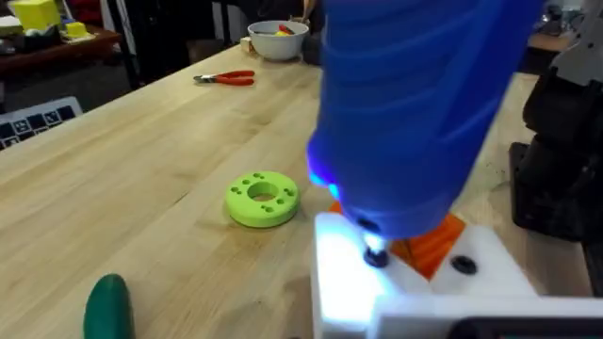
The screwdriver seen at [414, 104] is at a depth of 9.0 cm.
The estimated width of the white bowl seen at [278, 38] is 12.3 cm.
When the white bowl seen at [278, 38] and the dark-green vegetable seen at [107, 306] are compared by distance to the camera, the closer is the dark-green vegetable.
